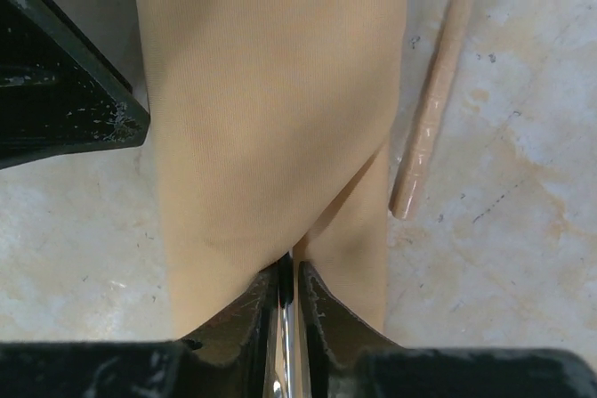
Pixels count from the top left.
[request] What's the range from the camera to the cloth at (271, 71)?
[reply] roughly 11.2 cm
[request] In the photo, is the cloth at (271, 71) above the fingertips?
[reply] yes
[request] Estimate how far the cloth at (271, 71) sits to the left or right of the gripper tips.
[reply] left 0.4 cm
